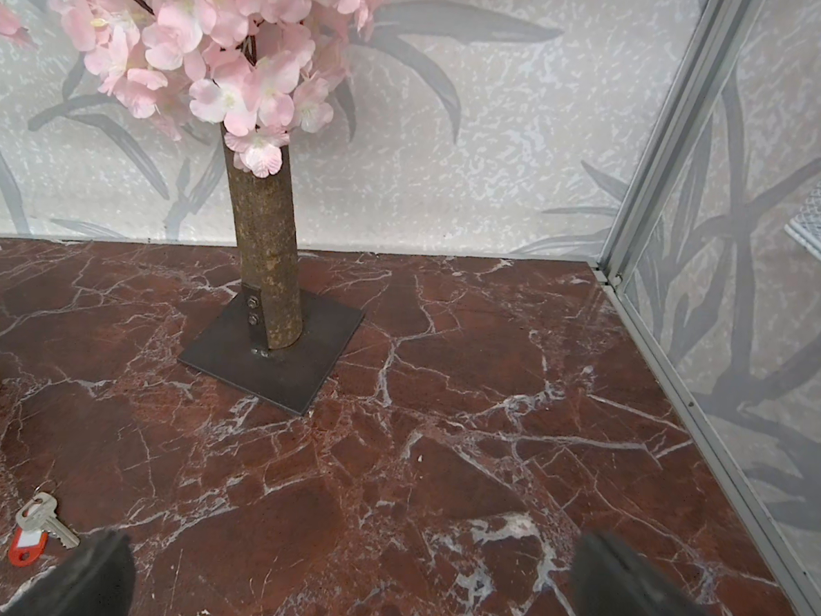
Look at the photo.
tool tip to the red tag located at (27, 544), distance please
A: 0.213 m B: 0.352 m C: 0.580 m
B
